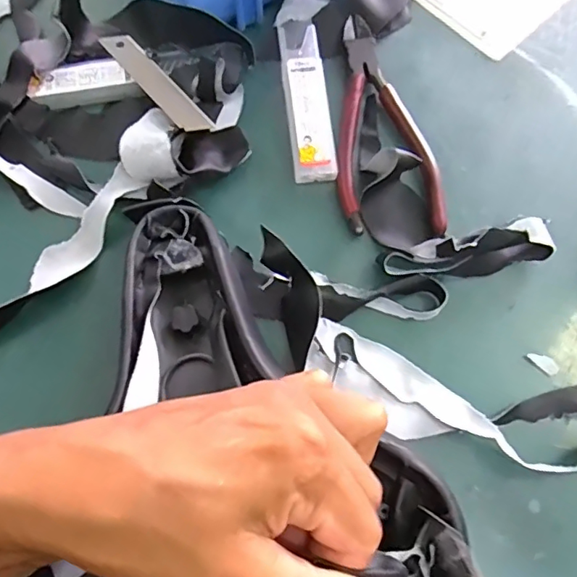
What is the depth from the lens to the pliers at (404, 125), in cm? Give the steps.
Opposite edges: (359, 15), (359, 234)
Physical size parallel to the image plane: about 13.7 cm
Size in pixels = 234 - 15 = 219 px
Focal length: about 530 px
Depth = focal length * physical size / size in pixels = 530 * 13.7 / 219 = 33.2 cm
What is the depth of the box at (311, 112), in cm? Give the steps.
Opposite edges: (296, 21), (317, 182)
Physical size parallel to the image plane: about 10.2 cm
Size in pixels = sqrt((317 - 296)^2 + (182 - 21)^2) = 162 px
Depth = focal length * physical size / size in pixels = 530 * 10.2 / 162 = 33.4 cm
